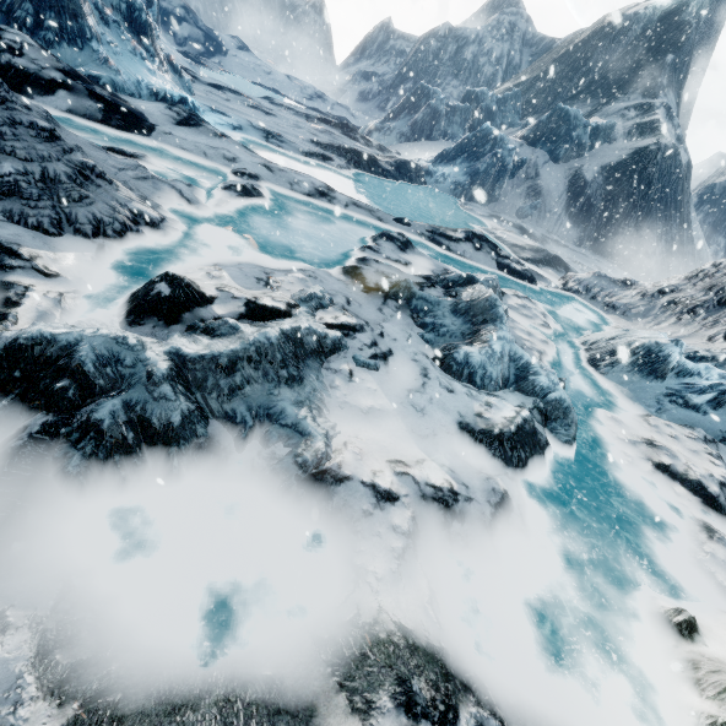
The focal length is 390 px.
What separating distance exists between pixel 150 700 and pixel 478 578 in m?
3.10

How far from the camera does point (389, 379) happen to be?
20.9ft

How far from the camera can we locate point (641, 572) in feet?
17.6

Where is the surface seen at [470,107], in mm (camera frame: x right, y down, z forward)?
(12772, -30401, 45920)

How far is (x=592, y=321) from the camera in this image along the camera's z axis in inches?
616

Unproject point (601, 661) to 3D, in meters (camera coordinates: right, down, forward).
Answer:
(2.48, 3.10, 4.11)

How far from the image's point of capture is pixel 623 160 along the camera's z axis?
35.5 m

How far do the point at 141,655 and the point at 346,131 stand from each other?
38.5m

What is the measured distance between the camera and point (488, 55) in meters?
77.6

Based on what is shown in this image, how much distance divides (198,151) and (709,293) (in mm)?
20580

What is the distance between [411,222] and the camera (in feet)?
53.4

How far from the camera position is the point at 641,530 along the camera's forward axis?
19.9ft

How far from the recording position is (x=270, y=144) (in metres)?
19.7

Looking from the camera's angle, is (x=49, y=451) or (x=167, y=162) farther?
(x=167, y=162)

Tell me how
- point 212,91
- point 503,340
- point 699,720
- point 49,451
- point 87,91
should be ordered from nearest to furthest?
1. point 49,451
2. point 699,720
3. point 503,340
4. point 87,91
5. point 212,91

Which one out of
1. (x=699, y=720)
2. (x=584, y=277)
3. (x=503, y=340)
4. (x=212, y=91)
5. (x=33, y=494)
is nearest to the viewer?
(x=33, y=494)

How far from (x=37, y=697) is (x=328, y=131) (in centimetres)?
3663

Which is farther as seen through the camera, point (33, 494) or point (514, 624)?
point (514, 624)

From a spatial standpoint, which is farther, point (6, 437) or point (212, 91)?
point (212, 91)

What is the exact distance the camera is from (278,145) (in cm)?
1998

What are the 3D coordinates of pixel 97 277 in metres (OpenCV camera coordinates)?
(-3.92, -1.27, 5.82)

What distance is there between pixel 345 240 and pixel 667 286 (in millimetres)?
14983

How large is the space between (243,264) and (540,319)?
912 cm
